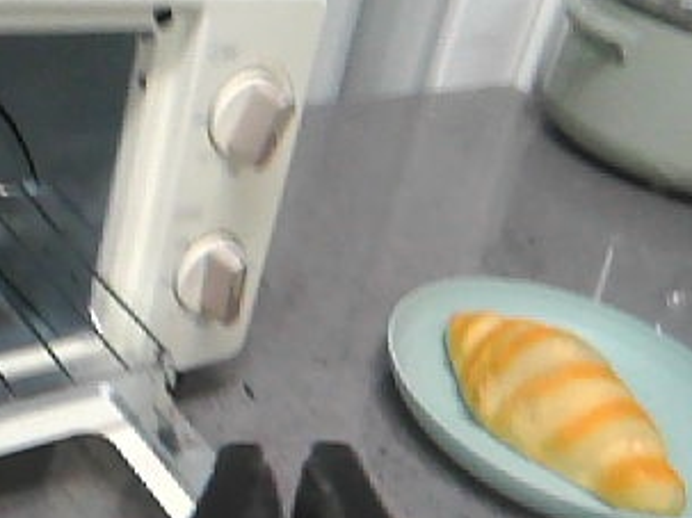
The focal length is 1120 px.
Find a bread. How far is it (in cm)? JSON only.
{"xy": [535, 382], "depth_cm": 55.2}
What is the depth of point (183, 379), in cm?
54.8
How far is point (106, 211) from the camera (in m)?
0.455
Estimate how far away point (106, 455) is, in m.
0.481
